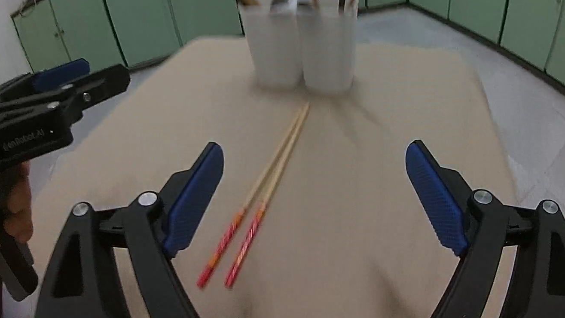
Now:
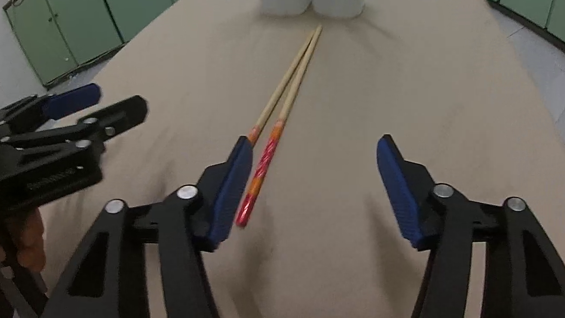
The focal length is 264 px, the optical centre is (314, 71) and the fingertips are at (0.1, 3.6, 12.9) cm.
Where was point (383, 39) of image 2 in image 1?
[366, 123]
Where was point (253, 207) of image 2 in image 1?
[238, 274]
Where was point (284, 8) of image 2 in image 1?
[276, 81]
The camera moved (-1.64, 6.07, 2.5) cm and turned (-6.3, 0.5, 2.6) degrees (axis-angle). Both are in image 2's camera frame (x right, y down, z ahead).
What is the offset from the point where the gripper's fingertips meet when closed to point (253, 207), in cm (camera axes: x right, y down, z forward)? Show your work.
In image 1: (238, 274)
Lens distortion: too large to triangulate
Depth ≈ 15.0 cm
Right of the camera ≈ -3.9 cm
Down from the camera ≈ 8.7 cm
Offset = (right, down, depth) - fingertips = (-3.9, 8.7, 15.0) - (0.1, 3.6, 12.9) = (-4.0, 5.1, 2.1) cm
Between the fingers? no
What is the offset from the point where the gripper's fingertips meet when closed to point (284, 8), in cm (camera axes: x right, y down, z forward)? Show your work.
In image 1: (276, 81)
Lens distortion: small
Without the rotation = (276, 81) rotated by (6.3, -0.5, -2.6) degrees = (273, 54)
Disparity in y = 54 - 8 = 46 px
Pixels from centre = 54 - 71 = -17 px
Depth = (focal length * move down - pixels from centre * move ahead) / disparity = (264 * 6.07 - (-17) * 2.5) / 46 = (1602.48 - (-42.5)) / 46 = 1644.98 / 46 = 35.8 cm
Right of the camera ≈ -4.2 cm
Down from the camera ≈ -8.7 cm
Offset = (right, down, depth) - fingertips = (-4.2, -8.7, 35.8) - (0.1, 3.6, 12.9) = (-4.3, -12.3, 22.9) cm
Between the fingers? no
